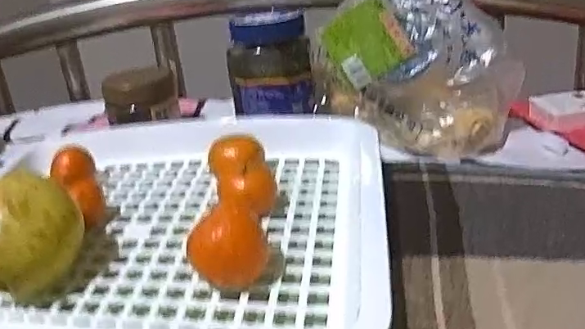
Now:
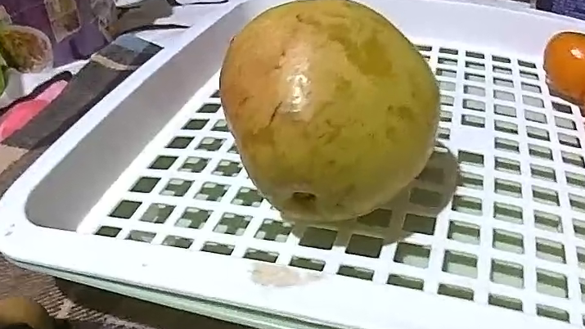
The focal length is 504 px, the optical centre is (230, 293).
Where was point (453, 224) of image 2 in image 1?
[97, 286]
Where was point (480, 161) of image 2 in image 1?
[134, 245]
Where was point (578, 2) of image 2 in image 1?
[257, 102]
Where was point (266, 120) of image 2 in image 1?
out of view
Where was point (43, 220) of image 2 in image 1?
out of view
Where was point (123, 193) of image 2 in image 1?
out of view
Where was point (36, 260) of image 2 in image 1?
out of view
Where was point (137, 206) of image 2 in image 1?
out of view
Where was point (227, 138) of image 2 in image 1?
out of view
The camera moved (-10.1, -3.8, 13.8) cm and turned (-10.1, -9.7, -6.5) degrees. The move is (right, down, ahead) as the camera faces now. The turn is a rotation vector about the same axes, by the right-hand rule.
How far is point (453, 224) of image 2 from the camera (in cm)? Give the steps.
Match in image 1: (97, 286)
Lens distortion: too large to triangulate
Estimated depth ≈ 15.8 cm
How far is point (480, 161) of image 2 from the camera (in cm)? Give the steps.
Match in image 1: (134, 245)
Lens distortion: too large to triangulate
Estimated depth ≈ 17.8 cm
